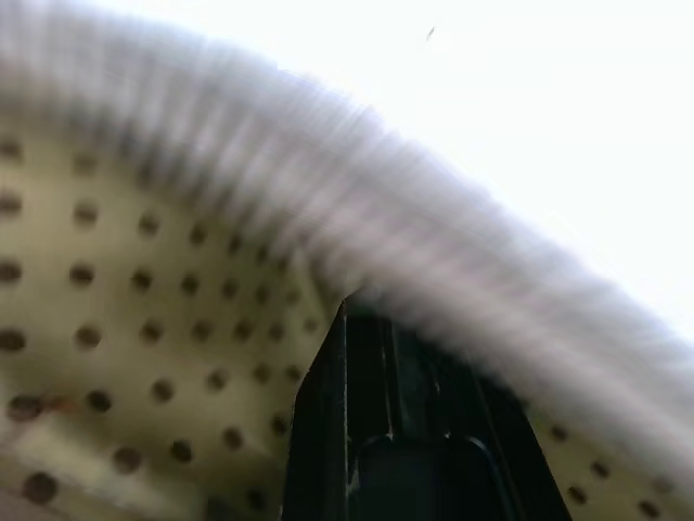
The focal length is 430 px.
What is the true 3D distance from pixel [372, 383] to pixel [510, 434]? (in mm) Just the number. 20
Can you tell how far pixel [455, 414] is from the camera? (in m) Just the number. 0.059
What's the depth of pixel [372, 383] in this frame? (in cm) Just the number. 6.1
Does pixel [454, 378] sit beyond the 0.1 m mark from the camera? nope
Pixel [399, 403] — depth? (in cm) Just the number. 5.9
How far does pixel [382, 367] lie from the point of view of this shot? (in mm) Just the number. 63
